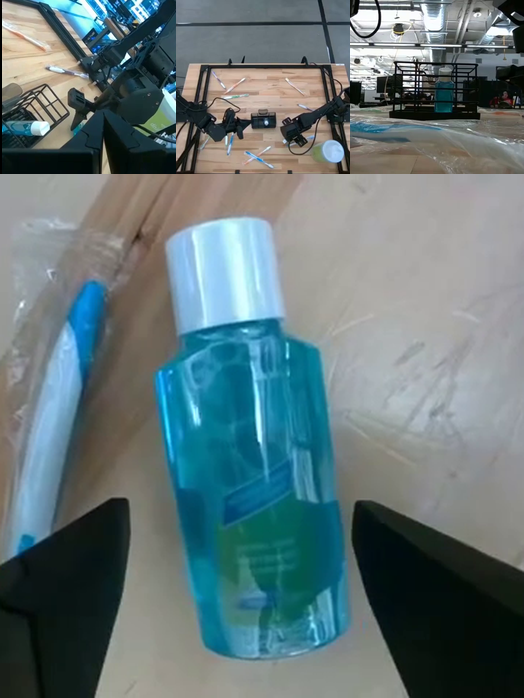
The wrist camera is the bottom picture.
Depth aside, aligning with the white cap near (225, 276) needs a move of 0.5 cm to the left and 5.3 cm up.
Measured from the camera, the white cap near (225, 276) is 8.9 cm away.
